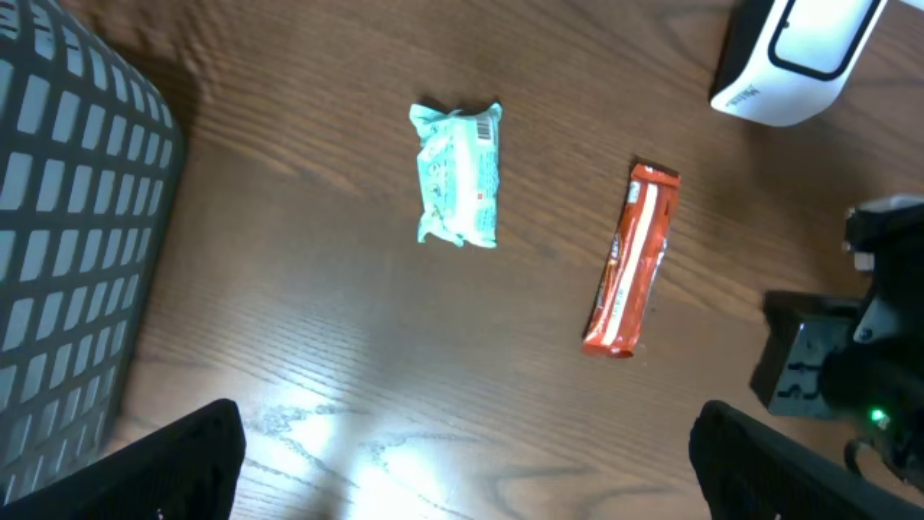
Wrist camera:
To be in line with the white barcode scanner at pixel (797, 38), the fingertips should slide 27 cm right.
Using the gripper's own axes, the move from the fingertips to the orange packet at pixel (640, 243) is 17 cm right, 11 cm down and 33 cm forward.
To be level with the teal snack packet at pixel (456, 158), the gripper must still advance 31 cm.
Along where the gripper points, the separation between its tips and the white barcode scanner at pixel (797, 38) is 34 cm.
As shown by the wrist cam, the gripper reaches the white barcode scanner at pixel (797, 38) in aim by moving up.
